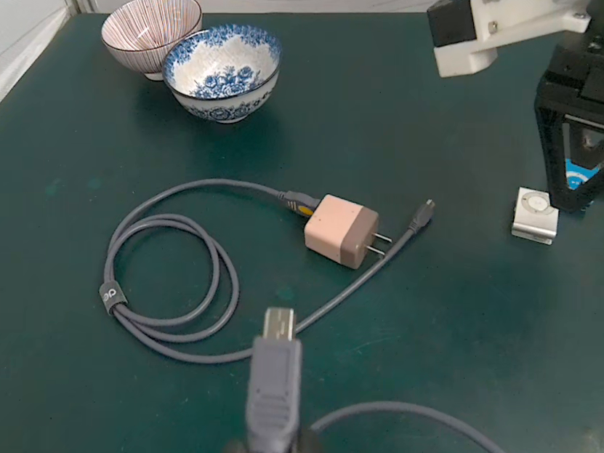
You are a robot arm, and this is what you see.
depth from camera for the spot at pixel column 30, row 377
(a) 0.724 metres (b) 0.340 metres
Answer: b
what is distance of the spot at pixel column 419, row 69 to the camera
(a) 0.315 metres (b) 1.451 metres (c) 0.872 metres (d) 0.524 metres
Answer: d
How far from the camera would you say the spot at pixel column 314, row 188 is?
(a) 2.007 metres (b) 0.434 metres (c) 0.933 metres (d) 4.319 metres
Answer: b
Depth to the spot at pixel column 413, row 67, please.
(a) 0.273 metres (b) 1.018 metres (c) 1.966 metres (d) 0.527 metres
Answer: d
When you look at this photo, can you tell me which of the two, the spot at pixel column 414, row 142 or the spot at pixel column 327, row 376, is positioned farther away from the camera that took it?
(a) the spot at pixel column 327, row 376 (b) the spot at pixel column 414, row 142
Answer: b
